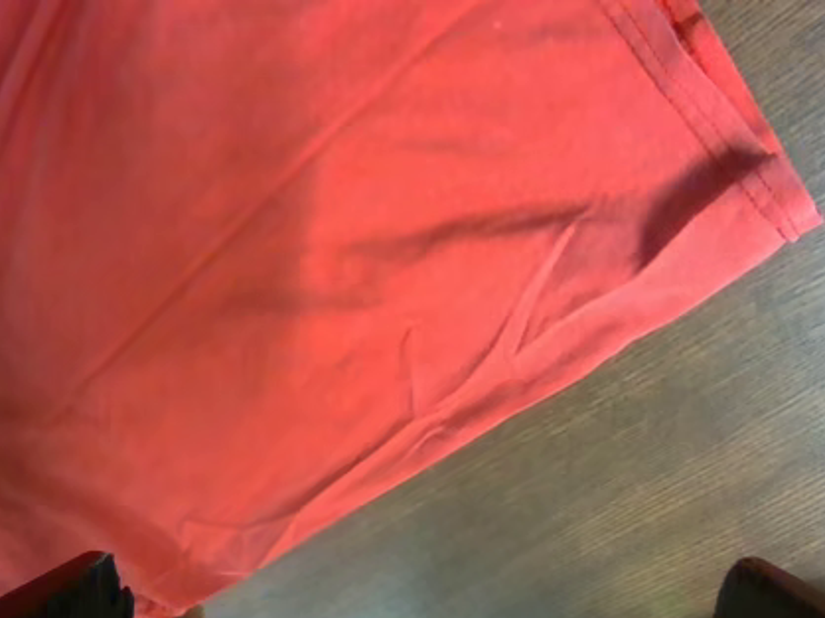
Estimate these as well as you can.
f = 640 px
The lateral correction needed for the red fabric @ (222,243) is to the left.
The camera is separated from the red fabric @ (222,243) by 12.3 in.
